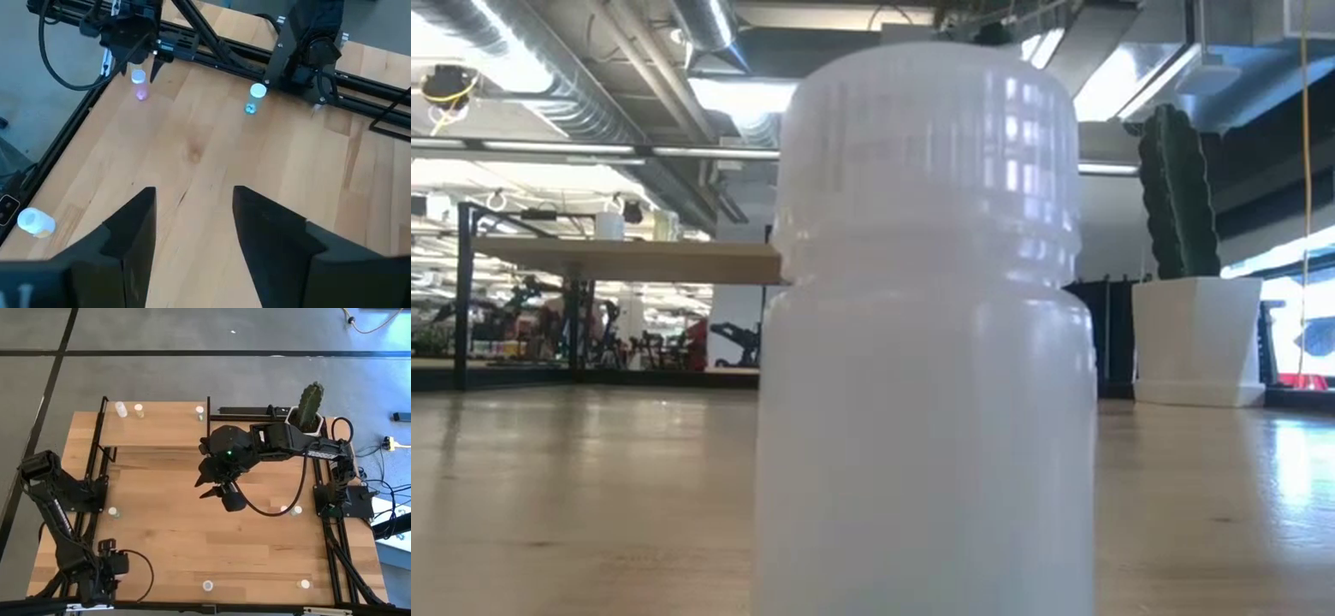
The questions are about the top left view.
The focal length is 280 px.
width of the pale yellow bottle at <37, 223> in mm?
Maybe 35 millimeters.
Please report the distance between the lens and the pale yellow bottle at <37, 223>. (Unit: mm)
Close to 401 millimeters.
